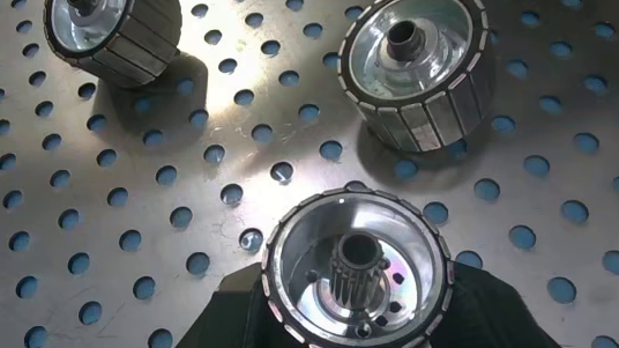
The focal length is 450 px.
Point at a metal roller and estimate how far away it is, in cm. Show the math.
Position in the image: (417, 63)
Edges: (345, 92), (490, 44)
Span in the image = √((490 − 345)² + (92 − 44)²) = 153 px
Physical span ≈ 3.4 cm
Depth = focal length × physical span / span in the image = 450 × 3.4 / 153 = 10.0 cm
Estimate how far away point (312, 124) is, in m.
0.130
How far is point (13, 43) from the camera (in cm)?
16.2
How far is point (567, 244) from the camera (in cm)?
10.5
